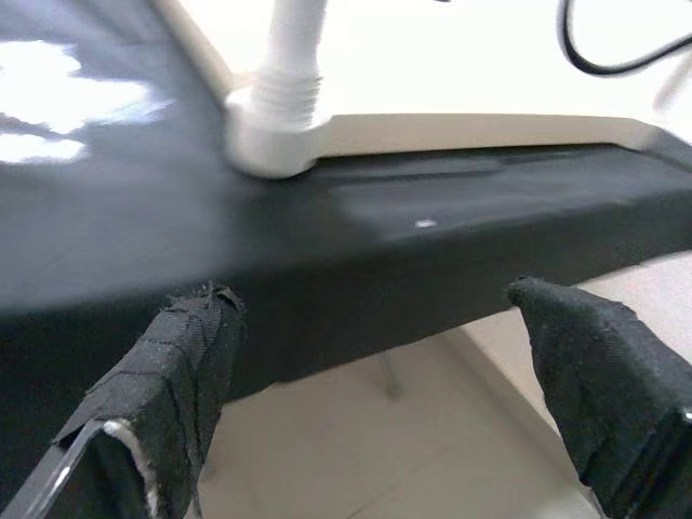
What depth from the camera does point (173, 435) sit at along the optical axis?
6.9cm

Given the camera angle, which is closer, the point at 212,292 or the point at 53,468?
the point at 53,468

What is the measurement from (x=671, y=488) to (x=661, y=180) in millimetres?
494

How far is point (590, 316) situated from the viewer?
0.257 ft

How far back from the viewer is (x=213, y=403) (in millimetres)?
83

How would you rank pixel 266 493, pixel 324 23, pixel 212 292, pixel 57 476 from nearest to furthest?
pixel 57 476 → pixel 212 292 → pixel 324 23 → pixel 266 493

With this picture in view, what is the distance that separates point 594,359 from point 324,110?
0.644 ft

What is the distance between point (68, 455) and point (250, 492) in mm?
842

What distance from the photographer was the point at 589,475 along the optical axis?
0.249 ft

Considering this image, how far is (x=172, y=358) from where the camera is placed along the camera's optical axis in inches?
2.73

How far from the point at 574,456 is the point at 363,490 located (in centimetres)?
84.1

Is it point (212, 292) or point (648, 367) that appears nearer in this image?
point (648, 367)

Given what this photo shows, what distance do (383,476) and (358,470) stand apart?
0.161ft

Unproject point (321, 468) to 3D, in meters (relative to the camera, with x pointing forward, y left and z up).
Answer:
(0.830, 0.051, -0.389)

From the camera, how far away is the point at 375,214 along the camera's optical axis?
0.259 m

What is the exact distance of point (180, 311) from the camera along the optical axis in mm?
81

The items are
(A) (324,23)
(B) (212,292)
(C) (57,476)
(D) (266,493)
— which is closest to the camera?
(C) (57,476)

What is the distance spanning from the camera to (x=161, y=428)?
65 mm

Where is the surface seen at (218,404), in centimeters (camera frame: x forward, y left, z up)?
(8.7, 2.5, -2.8)

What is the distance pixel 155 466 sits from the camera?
0.065m

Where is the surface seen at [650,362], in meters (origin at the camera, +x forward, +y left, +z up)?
(0.066, -0.045, -0.015)

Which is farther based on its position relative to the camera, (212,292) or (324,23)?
(324,23)

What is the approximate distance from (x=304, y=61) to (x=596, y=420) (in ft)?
0.619
